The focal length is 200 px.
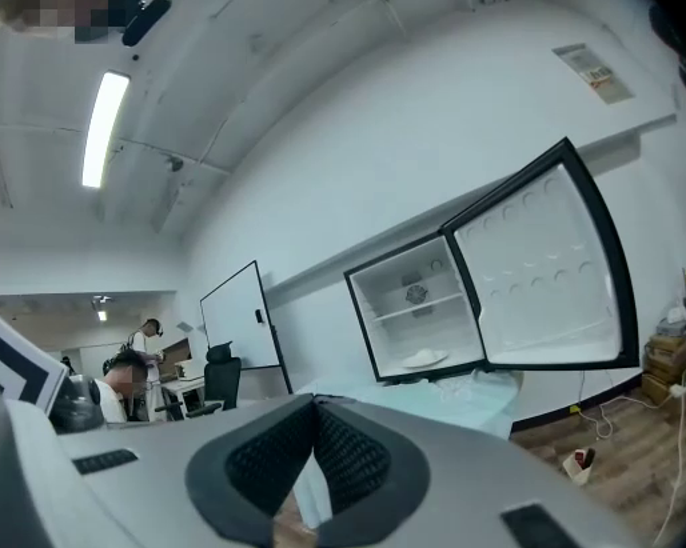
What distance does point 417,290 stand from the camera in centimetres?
86.0

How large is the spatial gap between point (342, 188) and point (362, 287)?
2.773 ft

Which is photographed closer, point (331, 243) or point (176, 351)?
point (331, 243)

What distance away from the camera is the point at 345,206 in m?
1.356

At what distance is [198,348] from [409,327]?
292.9 centimetres

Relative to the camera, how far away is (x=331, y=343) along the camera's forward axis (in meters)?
1.501

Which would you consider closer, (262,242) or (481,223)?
(481,223)

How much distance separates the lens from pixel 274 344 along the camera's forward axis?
1394 millimetres

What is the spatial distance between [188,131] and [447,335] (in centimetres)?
256.5

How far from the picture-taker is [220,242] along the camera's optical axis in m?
2.082

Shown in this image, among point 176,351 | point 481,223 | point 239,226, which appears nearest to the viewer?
point 481,223

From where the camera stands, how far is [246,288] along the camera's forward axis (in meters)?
1.585

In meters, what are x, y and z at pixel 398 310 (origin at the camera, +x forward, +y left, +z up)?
(0.897, -0.252, -0.159)

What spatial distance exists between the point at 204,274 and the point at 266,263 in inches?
49.44

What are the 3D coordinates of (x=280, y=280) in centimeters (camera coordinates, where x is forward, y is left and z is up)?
(158.9, 50.4, -5.0)

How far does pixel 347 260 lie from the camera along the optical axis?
4.853 feet

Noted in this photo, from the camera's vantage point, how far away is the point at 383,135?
124.6 cm

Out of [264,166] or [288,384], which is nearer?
[288,384]

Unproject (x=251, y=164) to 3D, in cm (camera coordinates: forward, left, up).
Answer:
(190.0, 93.3, 119.5)

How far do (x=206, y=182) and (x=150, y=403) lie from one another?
2711 millimetres

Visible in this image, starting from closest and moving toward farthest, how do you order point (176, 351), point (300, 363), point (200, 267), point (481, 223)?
point (481, 223) < point (300, 363) < point (200, 267) < point (176, 351)

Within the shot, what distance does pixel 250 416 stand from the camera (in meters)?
0.069

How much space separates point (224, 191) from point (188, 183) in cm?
45.2
